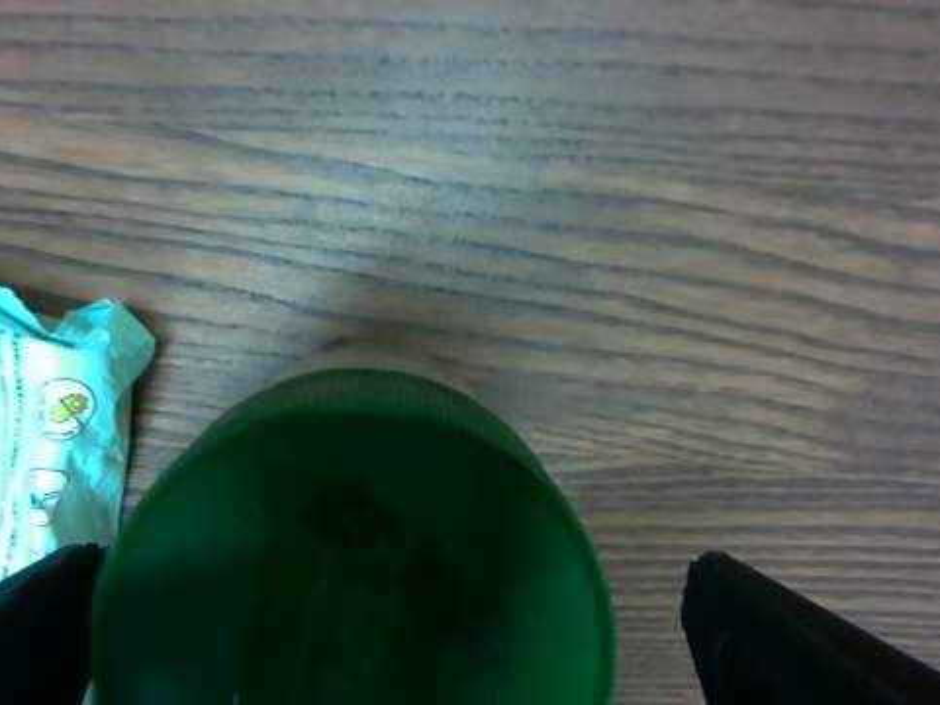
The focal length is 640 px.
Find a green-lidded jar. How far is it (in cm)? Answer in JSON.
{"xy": [355, 564], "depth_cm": 8.1}
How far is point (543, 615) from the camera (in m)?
0.081
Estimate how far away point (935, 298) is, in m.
0.160
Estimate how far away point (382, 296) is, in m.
0.157
